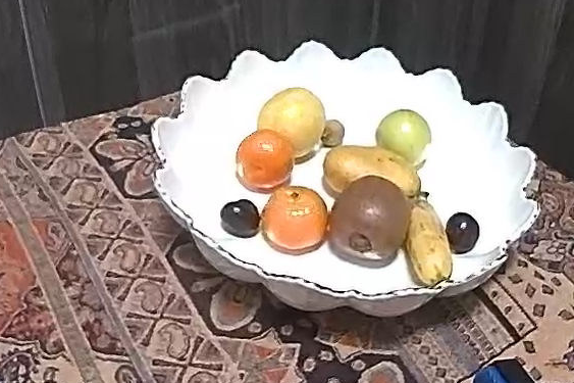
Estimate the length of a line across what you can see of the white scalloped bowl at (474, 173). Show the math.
True size ≈ 27.1 cm
Edge pixels: (158, 163), (529, 194)
Size in the image = √((529 - 158)² + (194 - 163)²) = 372 px
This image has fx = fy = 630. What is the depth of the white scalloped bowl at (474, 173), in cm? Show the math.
Distance from the camera = focal length · true size / size in the image = 630 · 27.1 / 372 = 45.9 cm
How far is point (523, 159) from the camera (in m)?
0.437
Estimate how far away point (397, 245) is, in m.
0.418
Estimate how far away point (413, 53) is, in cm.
75.3
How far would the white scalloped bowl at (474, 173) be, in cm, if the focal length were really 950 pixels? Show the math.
Distance from the camera = focal length · true size / size in the image = 950 · 27.1 / 372 = 69.2 cm
